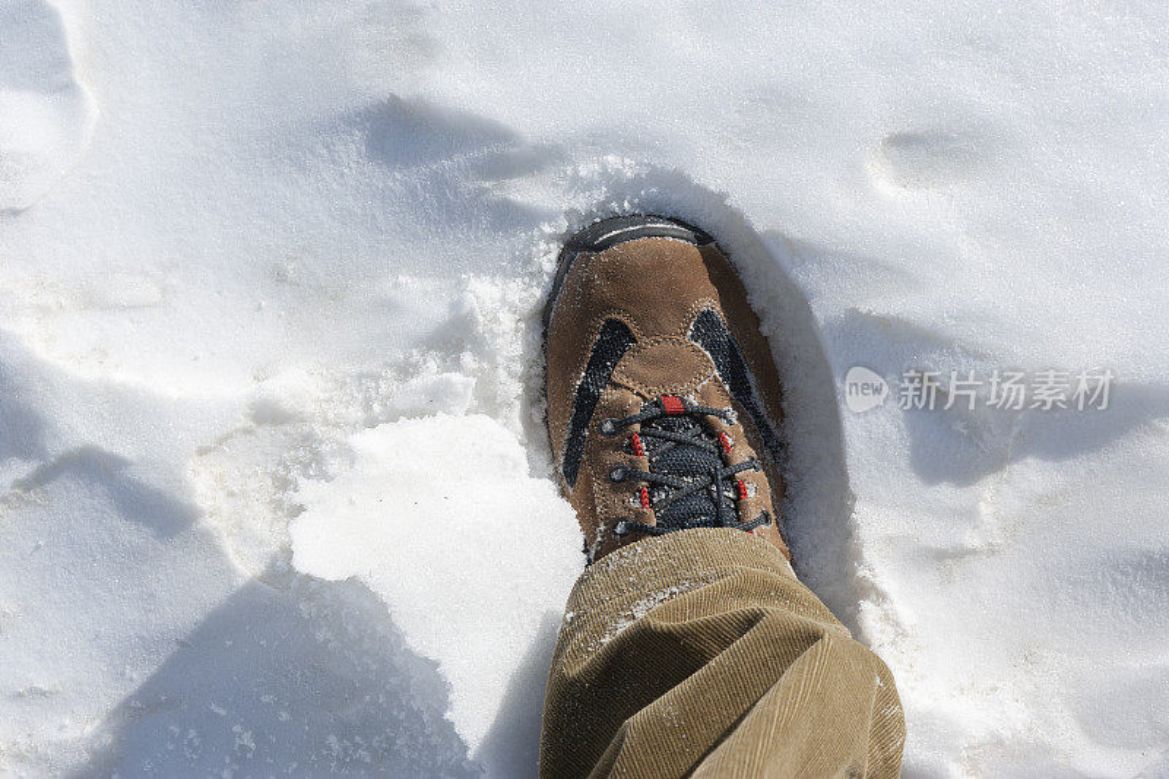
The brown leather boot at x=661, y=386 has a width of 11.9 cm.
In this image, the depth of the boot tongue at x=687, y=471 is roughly 55.4 cm.
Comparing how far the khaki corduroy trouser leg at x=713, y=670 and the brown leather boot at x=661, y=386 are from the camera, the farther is the brown leather boot.
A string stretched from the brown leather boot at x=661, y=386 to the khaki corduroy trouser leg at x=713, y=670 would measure 20.7 cm.
